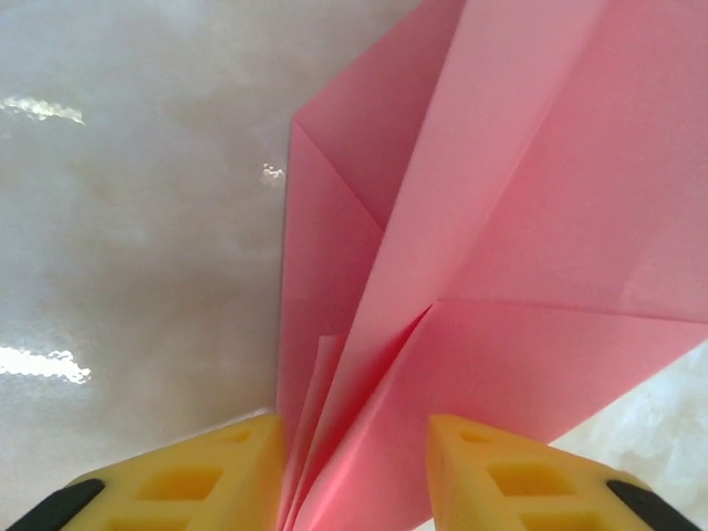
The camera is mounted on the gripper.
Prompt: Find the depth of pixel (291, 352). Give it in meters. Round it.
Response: around 0.10 m

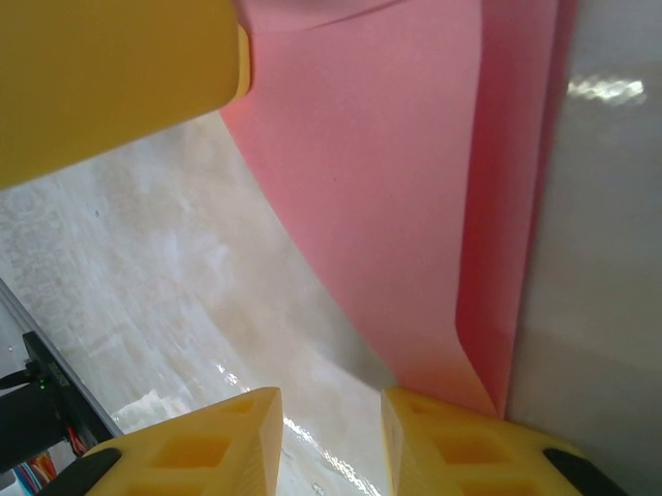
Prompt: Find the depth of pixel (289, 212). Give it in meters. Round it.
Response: around 0.10 m

